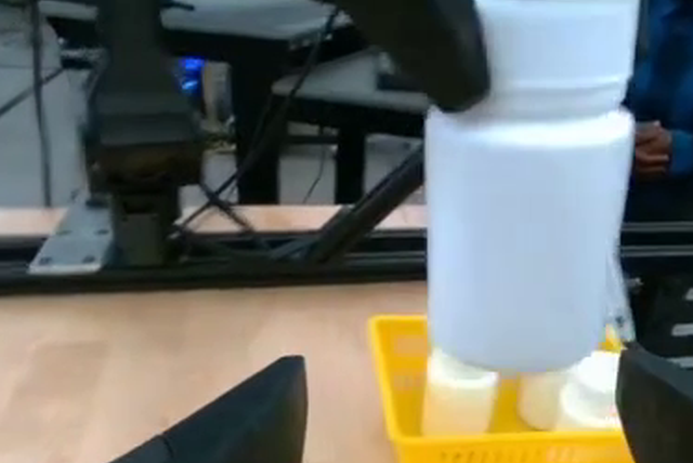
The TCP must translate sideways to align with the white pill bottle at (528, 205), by 0.012m right.
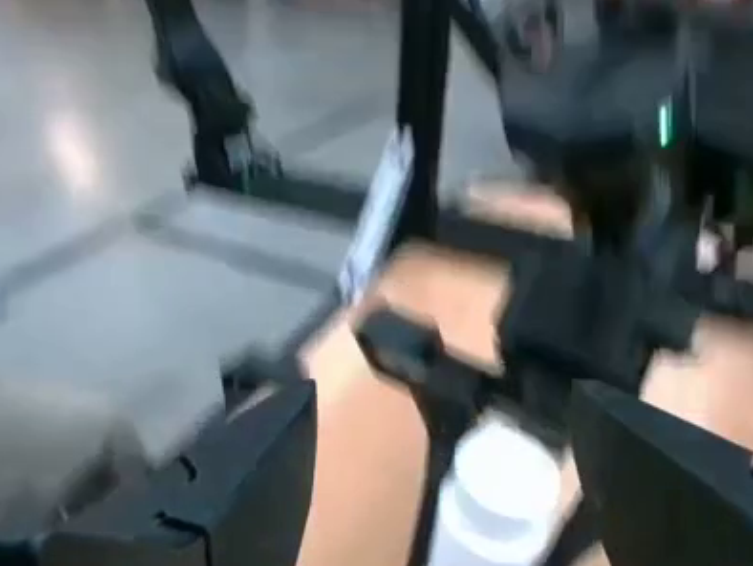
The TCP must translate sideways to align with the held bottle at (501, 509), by 0.028m right.
